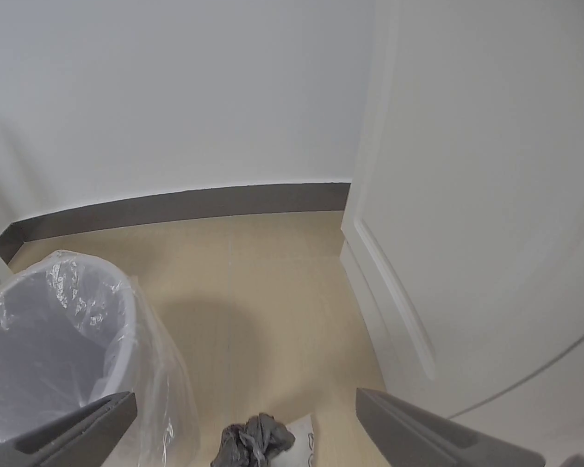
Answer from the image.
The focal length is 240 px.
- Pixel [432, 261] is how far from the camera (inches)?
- Approximately 9.9 in.
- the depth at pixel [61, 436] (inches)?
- 1.1 in, roughly.
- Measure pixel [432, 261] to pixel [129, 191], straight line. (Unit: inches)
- I get 27.8 in.
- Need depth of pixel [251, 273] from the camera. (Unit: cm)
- It's roughly 52.3 cm from the lens.
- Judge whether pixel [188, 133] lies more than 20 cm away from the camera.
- Yes.
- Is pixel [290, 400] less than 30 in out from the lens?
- Yes.
